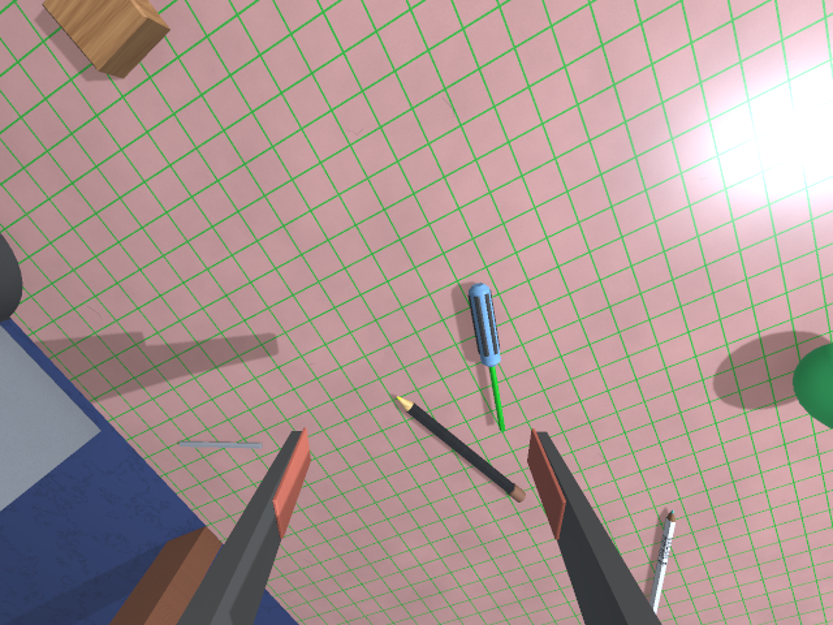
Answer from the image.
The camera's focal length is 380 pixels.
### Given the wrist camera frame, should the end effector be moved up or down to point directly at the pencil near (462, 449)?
Down.

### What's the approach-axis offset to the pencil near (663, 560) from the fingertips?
108 mm.

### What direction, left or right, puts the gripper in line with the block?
Left.

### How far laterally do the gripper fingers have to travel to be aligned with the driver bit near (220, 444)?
149 mm to the left.

